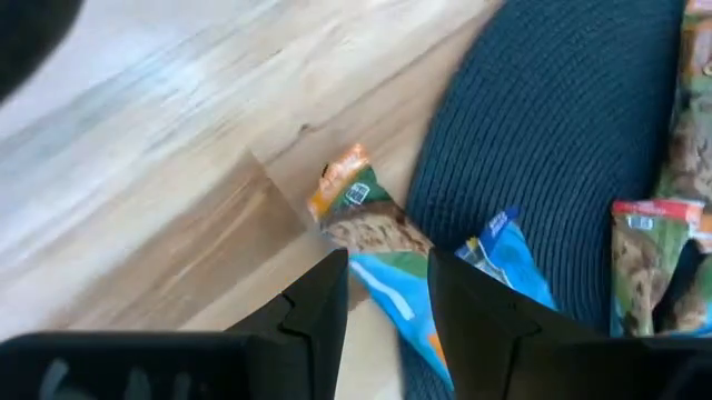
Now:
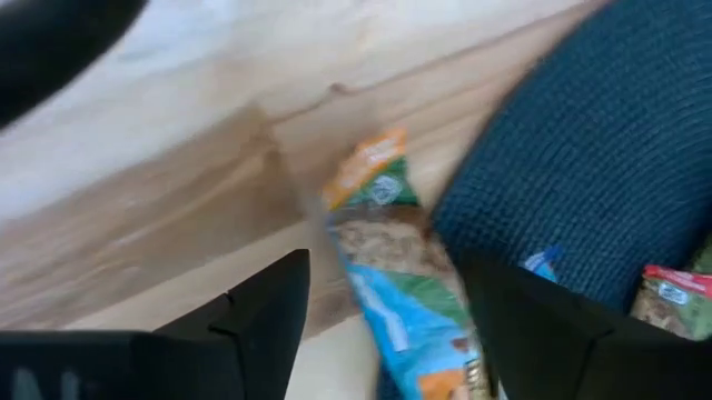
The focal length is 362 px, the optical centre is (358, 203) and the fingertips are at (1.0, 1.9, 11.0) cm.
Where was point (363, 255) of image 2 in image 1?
[353, 246]
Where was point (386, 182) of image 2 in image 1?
[359, 187]
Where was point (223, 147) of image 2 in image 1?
[232, 191]
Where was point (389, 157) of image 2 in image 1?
[357, 168]
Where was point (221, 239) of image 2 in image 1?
[248, 261]
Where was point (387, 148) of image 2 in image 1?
[353, 162]
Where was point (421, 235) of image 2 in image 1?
[394, 221]
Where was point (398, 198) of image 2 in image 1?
[371, 197]
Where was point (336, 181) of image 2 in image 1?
[319, 195]
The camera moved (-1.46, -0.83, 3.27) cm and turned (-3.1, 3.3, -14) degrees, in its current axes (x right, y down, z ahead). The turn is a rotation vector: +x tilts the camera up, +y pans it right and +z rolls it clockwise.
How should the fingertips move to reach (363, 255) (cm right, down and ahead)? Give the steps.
Same point in image 1: (353, 246)
Lens distortion: small
With the camera's turn undone = (353, 246) rotated by (3.1, -3.3, 14) degrees = (325, 222)
Disparity in x = 325 − 363 = -38 px
Pixels from centre = 325 − 358 = -33 px
Depth = (focal length × move right − pixels from centre × move ahead) / disparity = (362 × (-1.46) − (-33) × 3.27) / (-38) = (-528.52 − (-107.91)) / (-38) = -420.61 / (-38) = 11.1 cm
Right of the camera = (x − centre x) × depth / focal length = (363 − 358) × 11.1 / 362 = 0.2 cm
Down from the camera = (y − centre y) × depth / focal length = (255 − 203) × 11.1 / 362 = 1.6 cm
Offset = (right, down, depth) − fingertips = (0.2, 1.6, 11.1) − (1.0, 1.9, 11.0) = (-0.8, -0.3, 0.1) cm
Between the fingers? yes
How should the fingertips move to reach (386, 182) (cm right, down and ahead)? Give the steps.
Same point in image 1: (359, 187)
Lens distortion: small
With the camera's turn undone = (359, 187) rotated by (3.1, -3.3, 14) degrees = (345, 166)
Disparity in x = 345 − 386 = -41 px
Pixels from centre = 345 − 358 = -13 px
Depth = (focal length × move right − pixels from centre × move ahead) / disparity = (362 × (-1.46) − (-13) × 3.27) / (-41) = (-528.52 − (-42.51)) / (-41) = -486.01 / (-41) = 11.9 cm
Right of the camera = (x − centre x) × depth / focal length = (386 − 358) × 11.9 / 362 = 0.9 cm
Down from the camera = (y − centre y) × depth / focal length = (182 − 203) × 11.9 / 362 = -0.7 cm
Offset = (right, down, depth) − fingertips = (0.9, -0.7, 11.9) − (1.0, 1.9, 11.0) = (-0.1, -2.6, 0.9) cm
Between the fingers? no
